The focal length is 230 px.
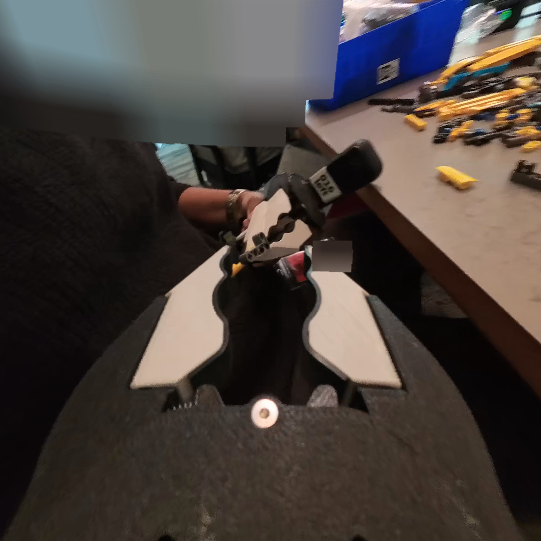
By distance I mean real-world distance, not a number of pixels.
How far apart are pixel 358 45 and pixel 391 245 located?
405 millimetres

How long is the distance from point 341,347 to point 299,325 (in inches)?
8.34

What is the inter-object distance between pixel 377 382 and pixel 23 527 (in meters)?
0.078

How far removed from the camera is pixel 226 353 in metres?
0.071

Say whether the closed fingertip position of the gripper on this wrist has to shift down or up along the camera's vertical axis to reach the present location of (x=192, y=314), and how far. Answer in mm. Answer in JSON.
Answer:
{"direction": "down", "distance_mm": 31}

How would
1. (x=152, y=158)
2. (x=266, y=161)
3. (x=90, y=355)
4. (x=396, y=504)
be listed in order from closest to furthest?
(x=396, y=504)
(x=90, y=355)
(x=152, y=158)
(x=266, y=161)

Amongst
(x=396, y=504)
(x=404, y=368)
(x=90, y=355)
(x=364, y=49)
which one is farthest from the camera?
(x=364, y=49)

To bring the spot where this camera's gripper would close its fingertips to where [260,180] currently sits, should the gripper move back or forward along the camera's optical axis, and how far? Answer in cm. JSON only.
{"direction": "forward", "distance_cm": 104.1}

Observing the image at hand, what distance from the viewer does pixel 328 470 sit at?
0.144ft

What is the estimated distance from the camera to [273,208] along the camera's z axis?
0.225 metres

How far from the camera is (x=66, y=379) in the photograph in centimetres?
15.1

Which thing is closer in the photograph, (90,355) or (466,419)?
(466,419)

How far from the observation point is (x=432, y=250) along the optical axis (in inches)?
7.24

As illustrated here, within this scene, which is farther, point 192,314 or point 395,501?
point 192,314

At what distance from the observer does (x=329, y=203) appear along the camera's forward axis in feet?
0.968

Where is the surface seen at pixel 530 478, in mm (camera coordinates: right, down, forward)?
(198, 159, 173)

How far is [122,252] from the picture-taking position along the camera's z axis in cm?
20.9

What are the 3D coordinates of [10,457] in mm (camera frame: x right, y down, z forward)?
(-146, 105, 128)

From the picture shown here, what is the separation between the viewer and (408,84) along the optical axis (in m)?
0.474

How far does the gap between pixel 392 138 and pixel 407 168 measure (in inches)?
3.71

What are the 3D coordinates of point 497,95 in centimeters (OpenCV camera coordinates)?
(30.6, -23.6, 30.6)

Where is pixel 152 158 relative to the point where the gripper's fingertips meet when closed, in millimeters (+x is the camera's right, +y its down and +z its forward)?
(-134, -113, 105)

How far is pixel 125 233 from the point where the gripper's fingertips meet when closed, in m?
0.151

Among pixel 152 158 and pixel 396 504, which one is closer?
pixel 396 504

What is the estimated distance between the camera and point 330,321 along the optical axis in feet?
0.268

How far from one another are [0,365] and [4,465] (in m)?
0.054

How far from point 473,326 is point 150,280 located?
0.329 metres
